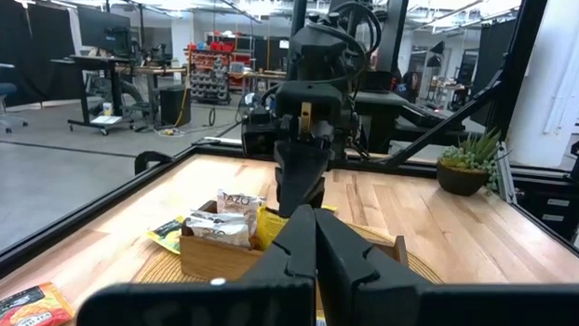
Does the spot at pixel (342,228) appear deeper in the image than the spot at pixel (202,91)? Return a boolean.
False
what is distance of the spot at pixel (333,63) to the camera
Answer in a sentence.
The distance between the lens and the spot at pixel (333,63) is 29.4 centimetres.
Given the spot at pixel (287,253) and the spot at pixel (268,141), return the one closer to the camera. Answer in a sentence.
Between the spot at pixel (287,253) and the spot at pixel (268,141), the one closer to the camera is the spot at pixel (287,253).
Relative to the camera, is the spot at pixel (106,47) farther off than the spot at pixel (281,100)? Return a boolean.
True
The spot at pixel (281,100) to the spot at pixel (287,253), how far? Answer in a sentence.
The actual distance between the spot at pixel (281,100) and the spot at pixel (287,253) is close to 23.8 centimetres.
